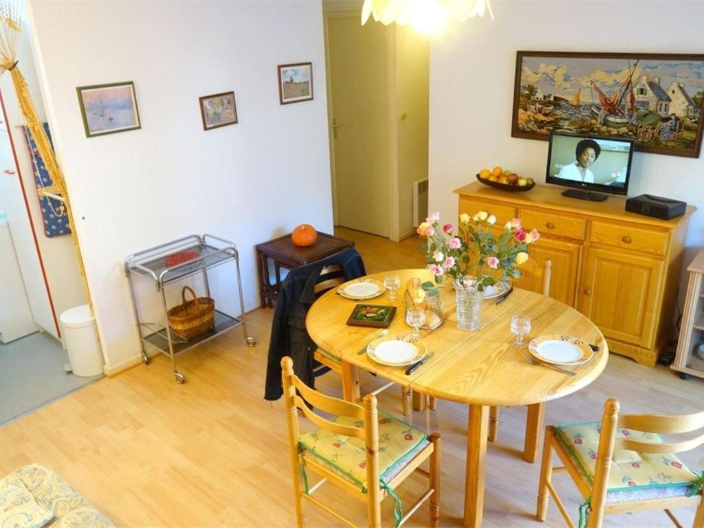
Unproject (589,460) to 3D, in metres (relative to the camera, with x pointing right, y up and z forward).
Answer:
(0.88, -0.73, 2.27)

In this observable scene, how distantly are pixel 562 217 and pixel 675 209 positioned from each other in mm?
603

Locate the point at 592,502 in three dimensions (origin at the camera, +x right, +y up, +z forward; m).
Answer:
(0.84, -0.83, 2.14)

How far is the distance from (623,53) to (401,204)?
7.98ft

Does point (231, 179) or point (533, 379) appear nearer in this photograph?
point (533, 379)

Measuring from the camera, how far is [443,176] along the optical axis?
15.4ft

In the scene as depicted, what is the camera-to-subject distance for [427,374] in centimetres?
234

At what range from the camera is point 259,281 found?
458 cm

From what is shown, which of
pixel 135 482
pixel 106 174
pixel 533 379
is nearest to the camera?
pixel 533 379

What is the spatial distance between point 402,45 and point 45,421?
3814 mm

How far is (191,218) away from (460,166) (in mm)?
1983

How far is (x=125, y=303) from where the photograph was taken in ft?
12.5

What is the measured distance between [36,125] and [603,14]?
331 centimetres

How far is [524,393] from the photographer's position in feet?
7.22

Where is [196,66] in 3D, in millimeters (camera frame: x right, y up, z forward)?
(-966, 1226, 3816)

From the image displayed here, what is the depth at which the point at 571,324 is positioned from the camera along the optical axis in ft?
8.70

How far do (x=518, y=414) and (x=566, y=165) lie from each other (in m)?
1.61

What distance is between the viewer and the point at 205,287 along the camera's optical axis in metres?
4.21

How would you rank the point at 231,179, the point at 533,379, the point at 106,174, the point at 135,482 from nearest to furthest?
1. the point at 533,379
2. the point at 135,482
3. the point at 106,174
4. the point at 231,179

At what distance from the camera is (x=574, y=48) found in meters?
3.80

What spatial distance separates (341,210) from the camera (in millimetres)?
6117

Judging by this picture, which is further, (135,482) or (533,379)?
(135,482)
